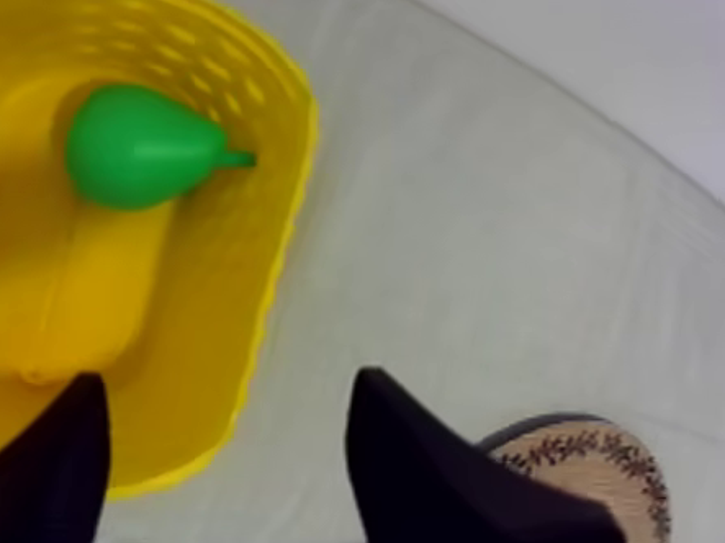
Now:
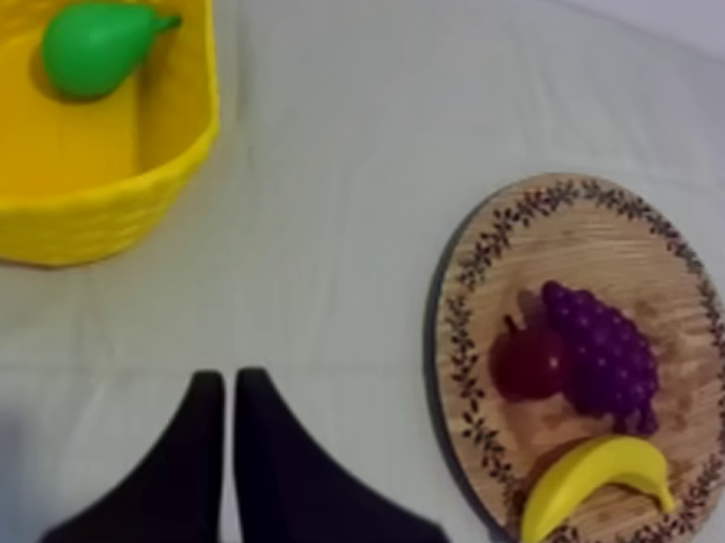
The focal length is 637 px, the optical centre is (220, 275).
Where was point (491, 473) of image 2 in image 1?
out of view
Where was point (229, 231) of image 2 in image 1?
hidden
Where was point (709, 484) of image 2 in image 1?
out of view
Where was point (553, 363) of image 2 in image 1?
out of view
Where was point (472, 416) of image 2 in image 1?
out of view
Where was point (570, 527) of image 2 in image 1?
out of view
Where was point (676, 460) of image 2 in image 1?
out of view
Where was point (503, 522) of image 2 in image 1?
out of view
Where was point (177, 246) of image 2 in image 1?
hidden
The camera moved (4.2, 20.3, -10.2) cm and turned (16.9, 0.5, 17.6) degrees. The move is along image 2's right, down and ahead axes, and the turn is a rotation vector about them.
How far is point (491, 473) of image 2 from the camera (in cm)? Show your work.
Match in image 1: out of view, so can't triangulate
Depth by eye ≈ 38.5 cm
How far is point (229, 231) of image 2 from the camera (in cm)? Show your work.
Match in image 1: hidden, so can't triangulate
Depth by eye ≈ 44.2 cm
